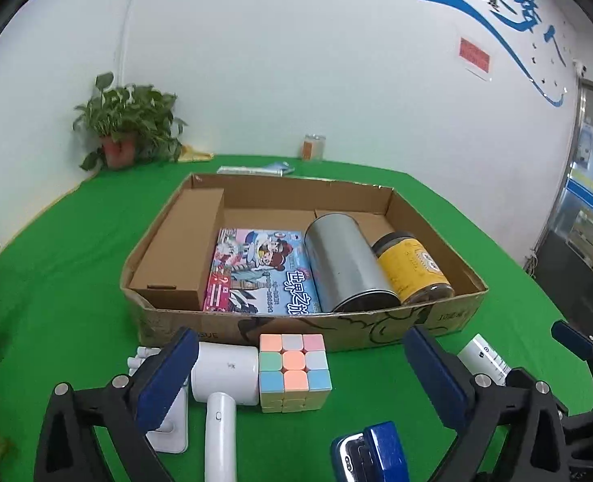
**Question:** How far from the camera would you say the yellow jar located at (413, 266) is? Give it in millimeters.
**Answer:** 268 millimeters

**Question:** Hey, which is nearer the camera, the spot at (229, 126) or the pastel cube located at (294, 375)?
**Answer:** The pastel cube located at (294, 375)

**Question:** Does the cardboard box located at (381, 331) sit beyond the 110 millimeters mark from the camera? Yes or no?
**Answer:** Yes

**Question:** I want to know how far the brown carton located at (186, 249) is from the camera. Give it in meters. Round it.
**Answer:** 0.28 meters

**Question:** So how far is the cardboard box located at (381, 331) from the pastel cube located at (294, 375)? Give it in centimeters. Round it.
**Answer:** 11 centimeters

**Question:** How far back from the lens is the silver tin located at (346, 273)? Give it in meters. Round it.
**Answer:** 0.26 meters

